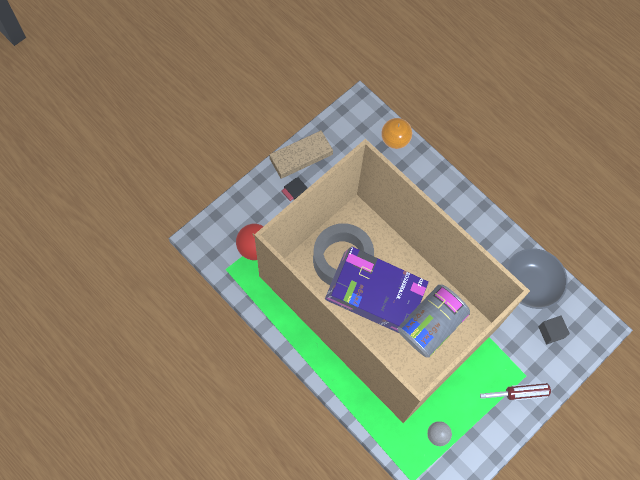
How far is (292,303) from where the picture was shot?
61.59 inches

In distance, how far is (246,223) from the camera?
1669 millimetres

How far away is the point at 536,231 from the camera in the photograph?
7.843 feet

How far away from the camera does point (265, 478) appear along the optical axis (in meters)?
2.135

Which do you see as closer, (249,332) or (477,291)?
(477,291)

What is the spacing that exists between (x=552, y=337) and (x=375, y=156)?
46.5 cm

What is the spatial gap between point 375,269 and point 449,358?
0.734ft

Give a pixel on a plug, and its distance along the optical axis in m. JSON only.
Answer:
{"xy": [294, 189], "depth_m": 1.685}

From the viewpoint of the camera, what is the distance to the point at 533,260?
1646 millimetres

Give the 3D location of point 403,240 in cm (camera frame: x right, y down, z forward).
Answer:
(16.1, 0.1, 166.0)

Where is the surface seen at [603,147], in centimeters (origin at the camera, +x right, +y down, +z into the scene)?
(82.0, -26.7, 249.0)

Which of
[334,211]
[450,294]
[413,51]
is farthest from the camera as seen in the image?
[413,51]

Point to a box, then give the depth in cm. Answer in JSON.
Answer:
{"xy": [301, 154], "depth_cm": 170.0}

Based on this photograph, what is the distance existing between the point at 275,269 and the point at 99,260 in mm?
991

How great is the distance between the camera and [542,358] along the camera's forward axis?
5.219 ft

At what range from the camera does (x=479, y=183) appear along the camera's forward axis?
2.438 meters

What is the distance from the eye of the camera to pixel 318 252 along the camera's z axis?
1.595 metres

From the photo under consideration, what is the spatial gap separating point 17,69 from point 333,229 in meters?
1.378

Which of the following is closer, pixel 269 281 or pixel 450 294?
pixel 450 294
